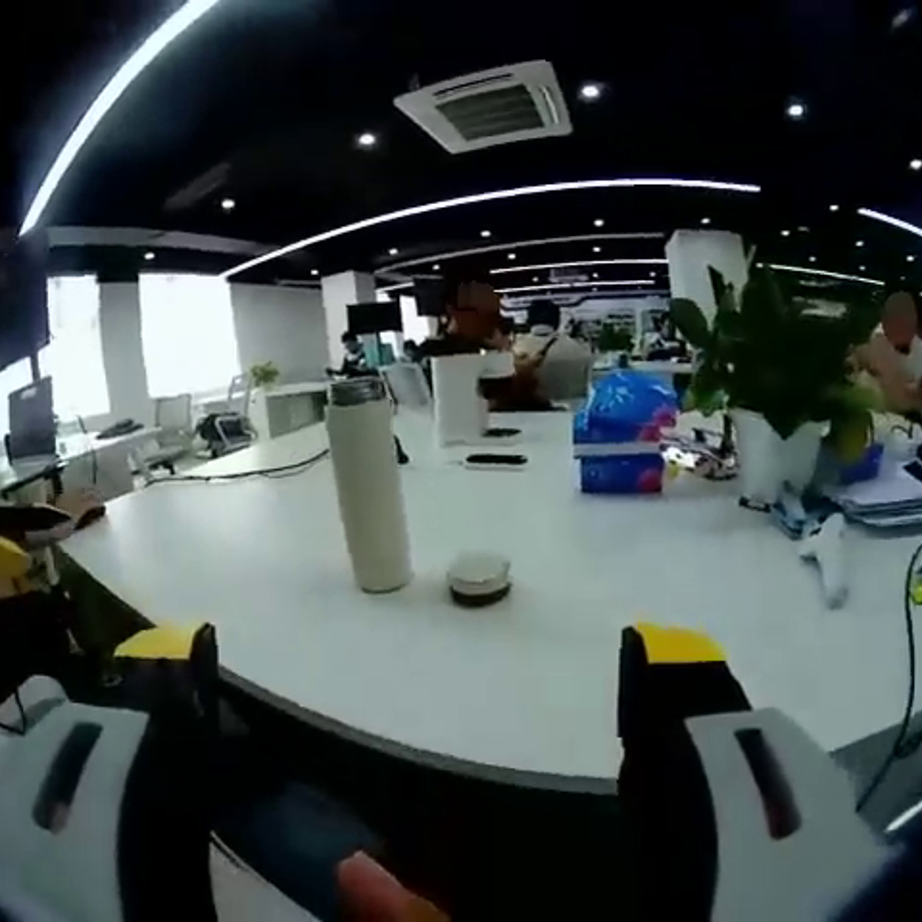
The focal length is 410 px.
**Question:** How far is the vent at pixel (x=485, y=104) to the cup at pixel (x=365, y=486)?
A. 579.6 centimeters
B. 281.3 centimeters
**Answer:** B

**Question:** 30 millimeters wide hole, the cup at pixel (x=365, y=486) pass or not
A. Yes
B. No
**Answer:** B

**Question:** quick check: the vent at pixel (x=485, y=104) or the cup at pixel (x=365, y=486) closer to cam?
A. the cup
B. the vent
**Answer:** A

